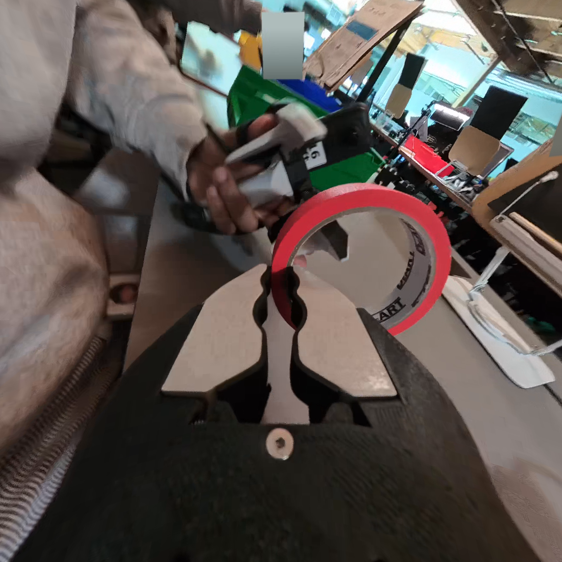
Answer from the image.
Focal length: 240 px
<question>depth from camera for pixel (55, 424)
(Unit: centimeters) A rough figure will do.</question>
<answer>approximately 16 centimeters</answer>
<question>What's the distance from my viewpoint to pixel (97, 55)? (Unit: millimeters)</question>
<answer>approximately 240 millimeters</answer>
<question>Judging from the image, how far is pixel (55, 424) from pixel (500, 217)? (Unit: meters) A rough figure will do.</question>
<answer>approximately 0.56 meters</answer>
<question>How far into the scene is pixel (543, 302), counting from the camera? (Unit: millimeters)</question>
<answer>approximately 1650 millimeters</answer>
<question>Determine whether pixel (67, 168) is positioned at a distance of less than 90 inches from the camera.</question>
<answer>yes</answer>
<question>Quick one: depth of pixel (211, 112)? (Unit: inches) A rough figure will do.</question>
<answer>approximately 20 inches</answer>
